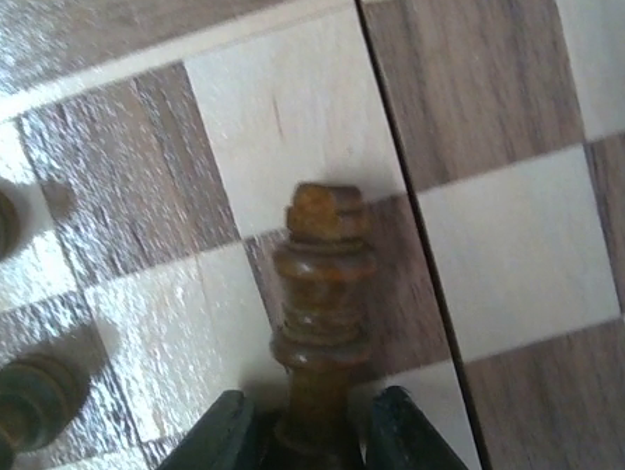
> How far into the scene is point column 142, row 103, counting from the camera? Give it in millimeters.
88 millimeters or so.
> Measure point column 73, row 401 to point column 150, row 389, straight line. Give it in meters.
I'd say 0.014 meters.
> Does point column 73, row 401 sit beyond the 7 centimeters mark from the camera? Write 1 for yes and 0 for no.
1
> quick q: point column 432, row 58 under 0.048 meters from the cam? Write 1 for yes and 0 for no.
0
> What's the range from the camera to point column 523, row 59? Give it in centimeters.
Looks like 8.6 centimeters.
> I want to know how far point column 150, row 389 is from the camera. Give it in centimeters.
Looks like 9.8 centimeters.
